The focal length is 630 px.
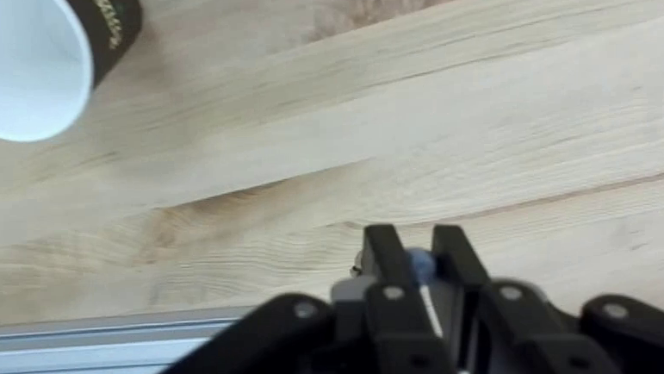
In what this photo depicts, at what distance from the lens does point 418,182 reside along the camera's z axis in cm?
42.9

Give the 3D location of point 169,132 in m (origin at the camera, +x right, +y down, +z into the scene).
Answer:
(-0.111, -0.037, 0.427)

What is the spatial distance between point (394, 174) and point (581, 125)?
0.120 metres

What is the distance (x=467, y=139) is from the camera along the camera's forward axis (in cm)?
41.3

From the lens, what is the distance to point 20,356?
0.515 meters

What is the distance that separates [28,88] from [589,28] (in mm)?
310

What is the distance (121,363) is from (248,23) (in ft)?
0.967

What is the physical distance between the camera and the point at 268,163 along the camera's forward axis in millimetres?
431

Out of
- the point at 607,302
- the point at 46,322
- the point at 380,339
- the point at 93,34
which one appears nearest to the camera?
the point at 380,339

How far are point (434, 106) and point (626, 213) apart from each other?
5.83 inches

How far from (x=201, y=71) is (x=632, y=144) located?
0.277 meters

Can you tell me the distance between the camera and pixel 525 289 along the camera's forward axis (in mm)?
131

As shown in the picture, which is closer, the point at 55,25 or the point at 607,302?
the point at 607,302

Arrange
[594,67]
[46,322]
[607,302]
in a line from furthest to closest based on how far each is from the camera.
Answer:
[46,322] > [594,67] > [607,302]

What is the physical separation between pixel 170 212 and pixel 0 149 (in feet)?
0.421

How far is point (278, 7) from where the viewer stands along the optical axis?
1.265 feet

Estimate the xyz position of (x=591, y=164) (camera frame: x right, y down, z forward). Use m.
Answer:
(0.166, -0.014, 0.414)

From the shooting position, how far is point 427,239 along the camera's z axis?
1.467 ft

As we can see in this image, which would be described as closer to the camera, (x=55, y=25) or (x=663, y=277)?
(x=55, y=25)

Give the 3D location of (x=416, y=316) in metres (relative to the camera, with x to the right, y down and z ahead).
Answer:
(0.016, 0.024, 0.119)

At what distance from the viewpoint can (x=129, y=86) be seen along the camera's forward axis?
1.360 ft

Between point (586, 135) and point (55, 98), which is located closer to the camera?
point (55, 98)

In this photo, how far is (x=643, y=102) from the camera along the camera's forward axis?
1.293ft
